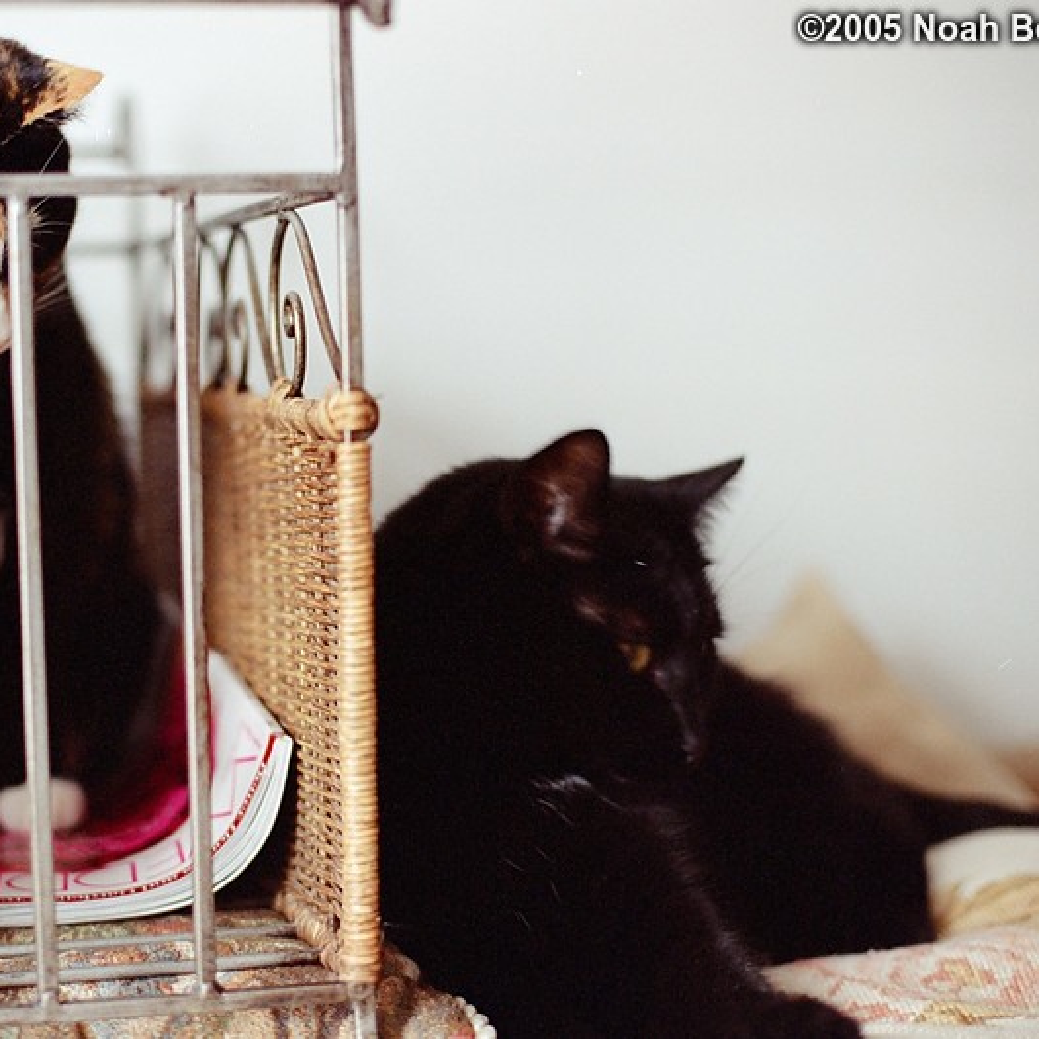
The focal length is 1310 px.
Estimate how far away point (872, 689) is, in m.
1.44
